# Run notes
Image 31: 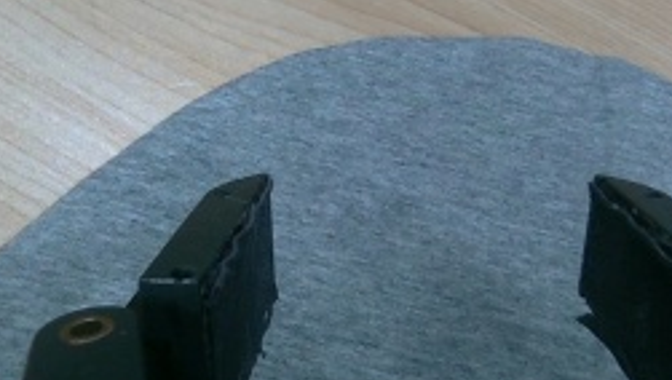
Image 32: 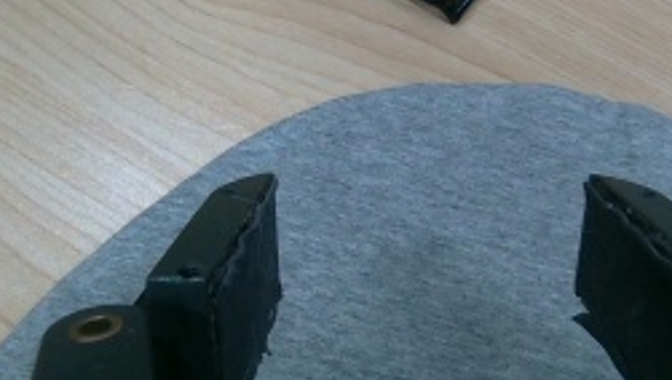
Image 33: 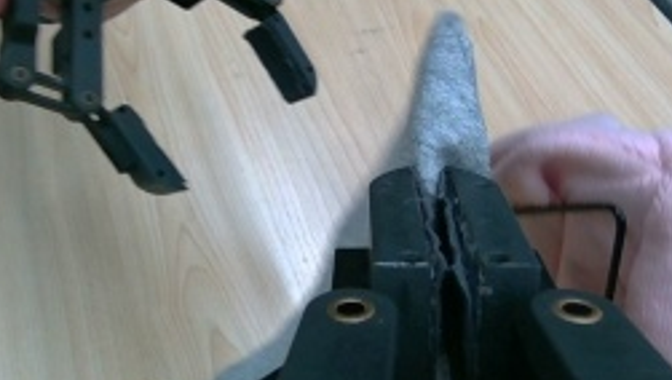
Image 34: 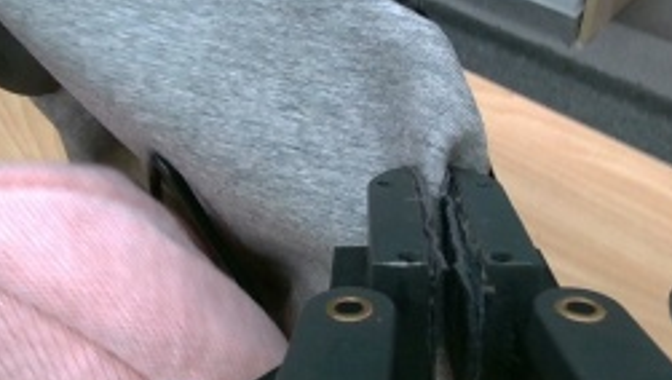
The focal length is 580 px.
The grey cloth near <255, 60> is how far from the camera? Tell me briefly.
It's roughly 4.9 in from the lens.
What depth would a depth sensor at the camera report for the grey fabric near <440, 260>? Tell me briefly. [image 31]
Estimated at 5.1 in.
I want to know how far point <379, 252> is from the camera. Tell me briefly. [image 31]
Maybe 5.1 in.
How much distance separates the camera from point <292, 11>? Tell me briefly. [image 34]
Its depth is about 4.9 in.
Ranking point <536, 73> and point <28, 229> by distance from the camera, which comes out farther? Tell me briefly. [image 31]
It's point <536, 73>.
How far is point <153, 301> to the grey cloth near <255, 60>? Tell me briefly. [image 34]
Somewhere around 2.1 in.
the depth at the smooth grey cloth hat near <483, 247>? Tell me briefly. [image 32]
I'd say 5.5 in.
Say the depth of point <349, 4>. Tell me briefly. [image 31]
It's roughly 6.3 in from the lens.
